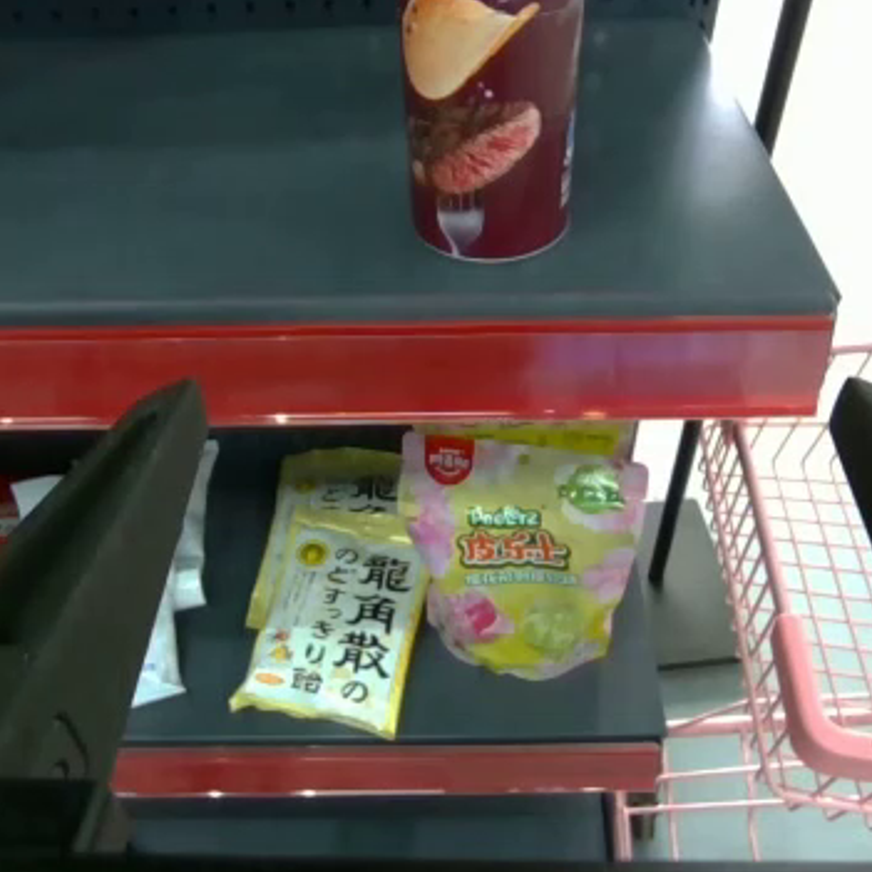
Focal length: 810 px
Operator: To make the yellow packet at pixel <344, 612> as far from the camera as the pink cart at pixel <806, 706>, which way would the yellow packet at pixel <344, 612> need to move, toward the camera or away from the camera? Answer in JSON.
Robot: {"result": "toward the camera"}
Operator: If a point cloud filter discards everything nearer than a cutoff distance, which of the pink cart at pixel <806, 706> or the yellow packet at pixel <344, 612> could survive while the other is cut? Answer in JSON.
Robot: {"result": "the yellow packet"}
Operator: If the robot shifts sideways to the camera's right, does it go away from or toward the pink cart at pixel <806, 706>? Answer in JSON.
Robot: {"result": "toward"}
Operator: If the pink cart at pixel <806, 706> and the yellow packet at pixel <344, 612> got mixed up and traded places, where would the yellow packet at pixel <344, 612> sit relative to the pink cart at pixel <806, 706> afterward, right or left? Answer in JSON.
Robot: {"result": "right"}
